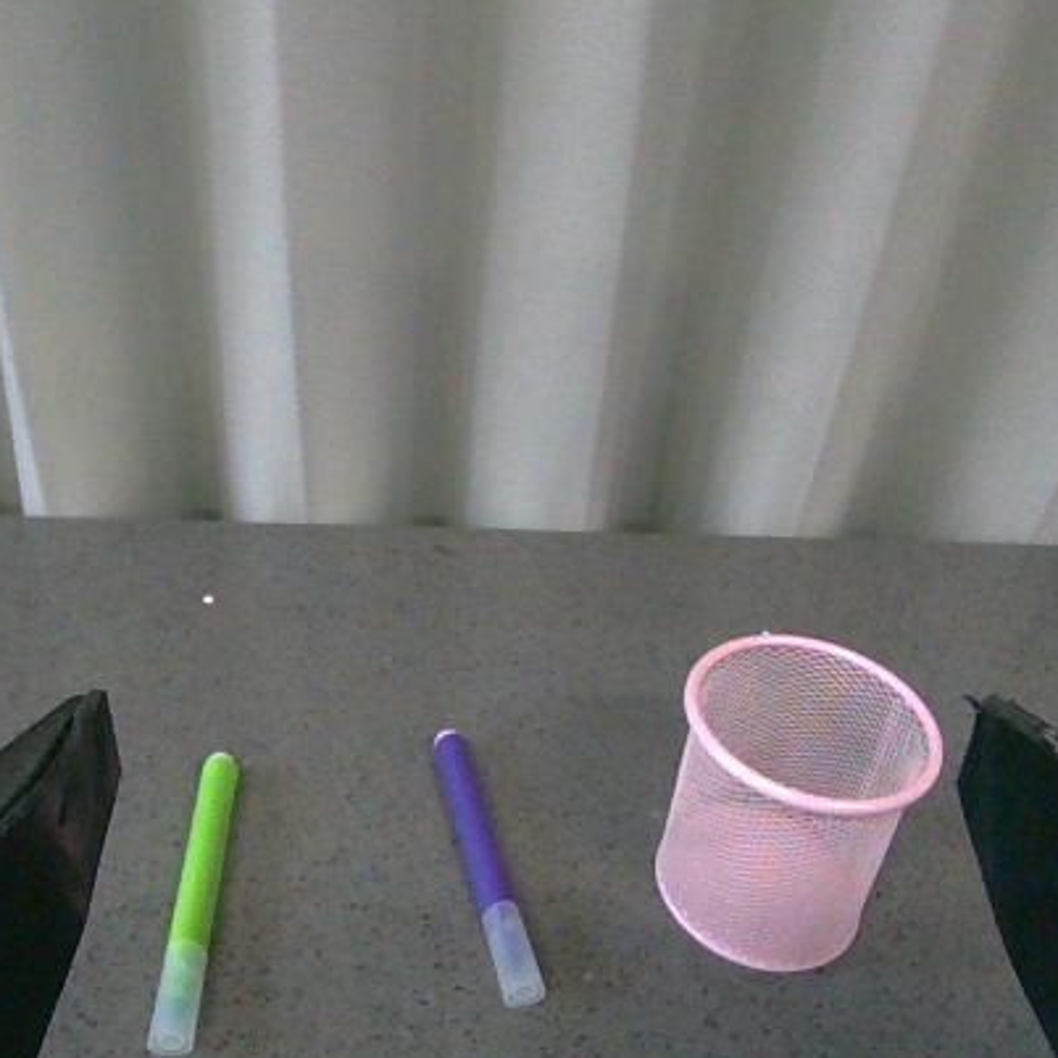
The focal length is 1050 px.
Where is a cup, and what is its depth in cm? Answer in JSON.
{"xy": [793, 798], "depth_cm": 34.2}
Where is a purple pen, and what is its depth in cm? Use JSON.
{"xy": [485, 861], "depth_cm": 42.1}
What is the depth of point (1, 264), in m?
0.55
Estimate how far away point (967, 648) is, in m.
0.58
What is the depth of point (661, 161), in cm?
55.2
